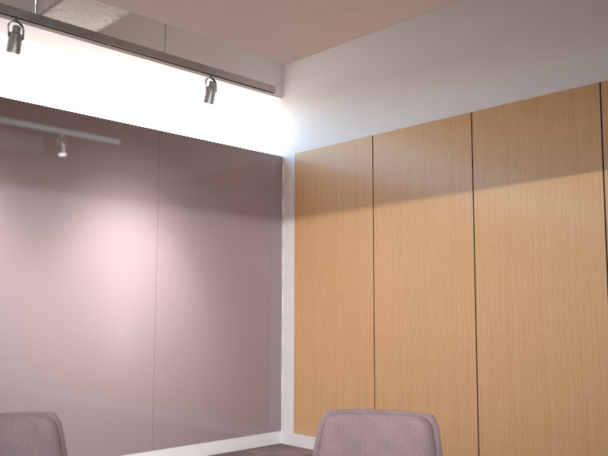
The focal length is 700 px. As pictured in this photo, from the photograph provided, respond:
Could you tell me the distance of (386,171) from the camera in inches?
259

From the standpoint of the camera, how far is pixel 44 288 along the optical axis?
5675 mm

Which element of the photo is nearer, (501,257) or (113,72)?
(501,257)

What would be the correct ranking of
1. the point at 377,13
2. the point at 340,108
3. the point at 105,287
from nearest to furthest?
the point at 377,13
the point at 105,287
the point at 340,108

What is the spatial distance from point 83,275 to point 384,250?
2676 millimetres

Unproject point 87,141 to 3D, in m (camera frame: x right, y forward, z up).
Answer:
(-1.86, 6.06, 0.75)

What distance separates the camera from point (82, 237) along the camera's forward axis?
5.95 meters

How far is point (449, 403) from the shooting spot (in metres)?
5.86

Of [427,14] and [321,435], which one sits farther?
[427,14]

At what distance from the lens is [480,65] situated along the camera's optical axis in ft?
19.5

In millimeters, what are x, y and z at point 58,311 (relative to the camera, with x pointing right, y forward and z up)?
(-2010, 5736, -686)

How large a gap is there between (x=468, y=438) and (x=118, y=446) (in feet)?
9.70

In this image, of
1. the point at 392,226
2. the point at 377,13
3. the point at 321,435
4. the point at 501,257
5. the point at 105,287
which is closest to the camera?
the point at 321,435

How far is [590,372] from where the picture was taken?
199 inches

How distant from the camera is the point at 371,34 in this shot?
22.6ft

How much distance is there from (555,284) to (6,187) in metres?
4.30

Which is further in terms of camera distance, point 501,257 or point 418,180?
point 418,180

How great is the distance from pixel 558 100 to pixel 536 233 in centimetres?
103

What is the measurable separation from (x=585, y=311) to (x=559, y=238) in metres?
0.57

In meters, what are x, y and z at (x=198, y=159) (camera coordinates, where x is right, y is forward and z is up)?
(-1.02, 6.87, 0.67)

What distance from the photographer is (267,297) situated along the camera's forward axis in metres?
7.33

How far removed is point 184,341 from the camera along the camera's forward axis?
6567 mm

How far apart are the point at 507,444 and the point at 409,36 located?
12.0 ft
